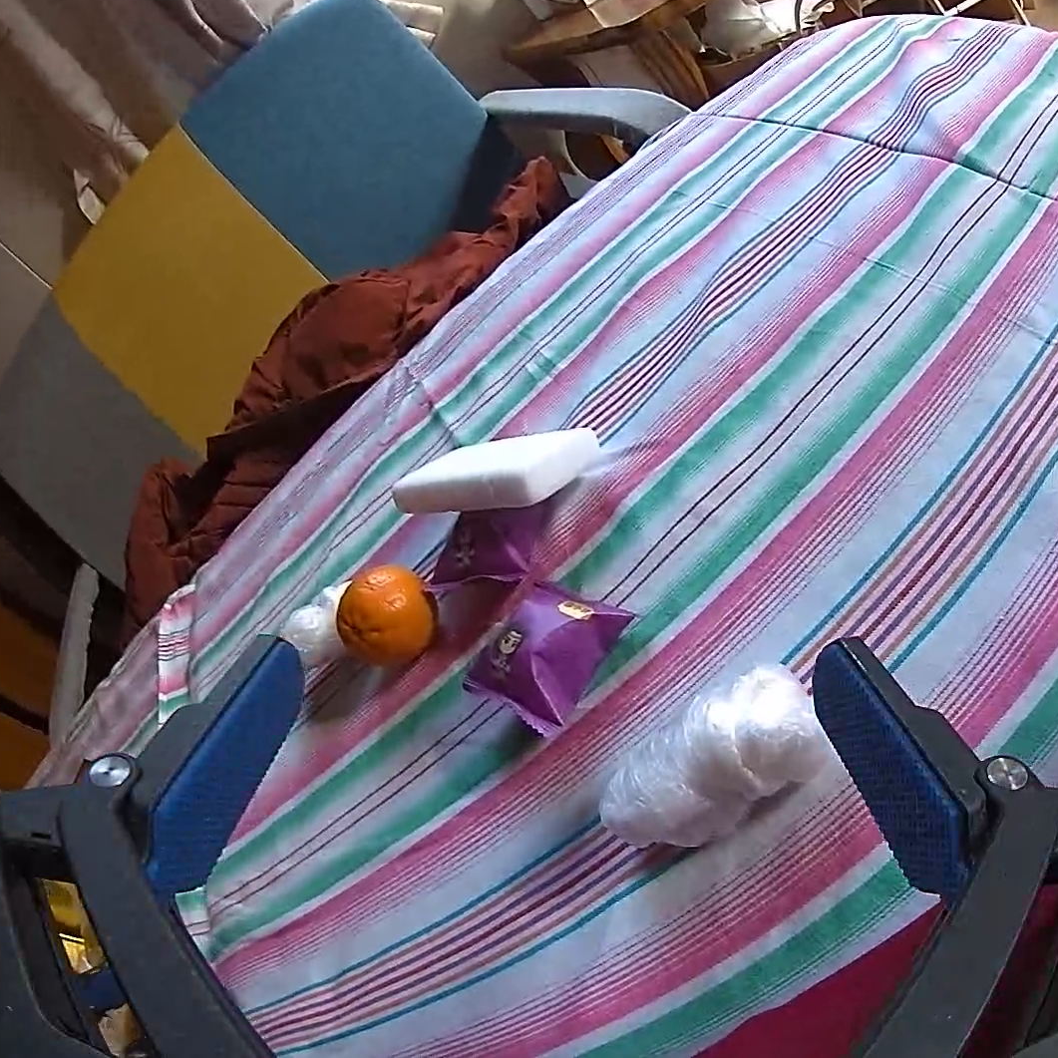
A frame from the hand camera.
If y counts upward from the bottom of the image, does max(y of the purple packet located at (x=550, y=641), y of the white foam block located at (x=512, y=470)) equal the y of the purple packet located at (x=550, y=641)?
no
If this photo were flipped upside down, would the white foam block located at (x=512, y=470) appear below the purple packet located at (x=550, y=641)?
yes
